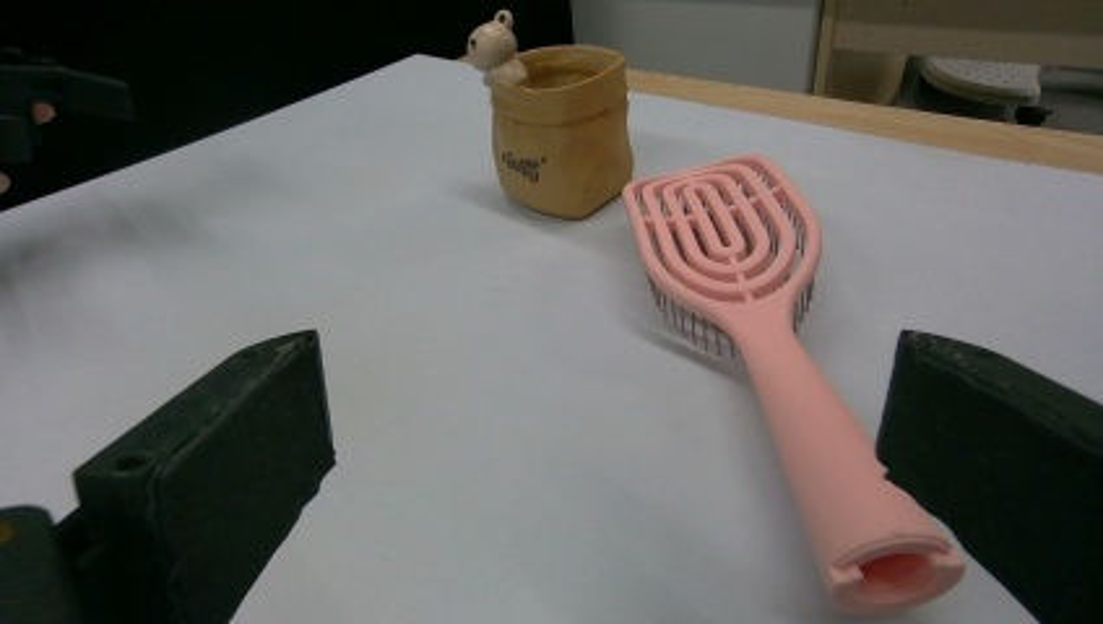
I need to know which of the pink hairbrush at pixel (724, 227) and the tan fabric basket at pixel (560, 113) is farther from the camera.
tan fabric basket
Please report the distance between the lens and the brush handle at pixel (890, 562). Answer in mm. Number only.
140
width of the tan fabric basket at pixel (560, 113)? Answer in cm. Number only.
7.5
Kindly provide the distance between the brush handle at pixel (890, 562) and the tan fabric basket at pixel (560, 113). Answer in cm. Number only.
23.5
